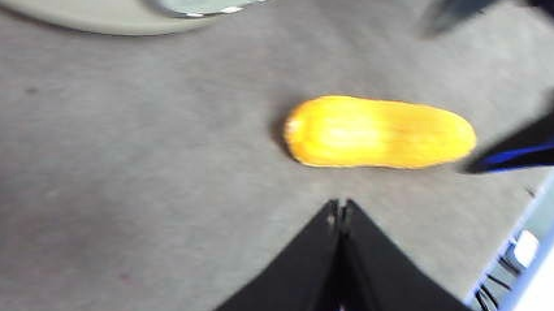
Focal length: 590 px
Given the gripper's current pointing direction, how far ahead of the fingertips is the corn at (332, 132)? Tell me briefly.
=> 21 cm more.
